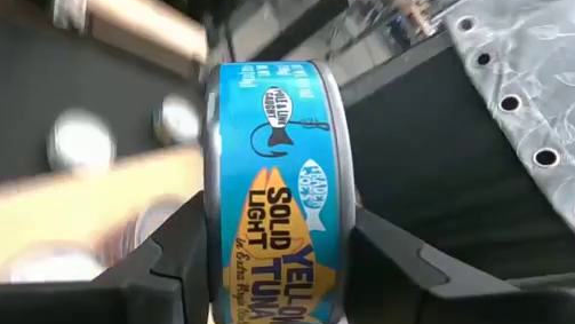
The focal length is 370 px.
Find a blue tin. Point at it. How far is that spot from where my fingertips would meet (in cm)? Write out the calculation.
Where the fingertips would meet: pixel (274, 207), depth ≈ 10.9 cm
Blue tin: pixel (271, 212), depth ≈ 8.2 cm
Forward = object depth - fingertip depth = 8.2 - 10.9 = -2.7 cm
Right of the fingertips ≈ -0.3 cm
Down from the fingertips ≈ -0.4 cm
Distance = √(forward² + right² + down²) = √((-2.7)² + (-0.3)² + (-0.4)²) = 2.7 cm
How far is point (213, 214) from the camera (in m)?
0.084
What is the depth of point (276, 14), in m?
3.754
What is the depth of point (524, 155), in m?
1.073
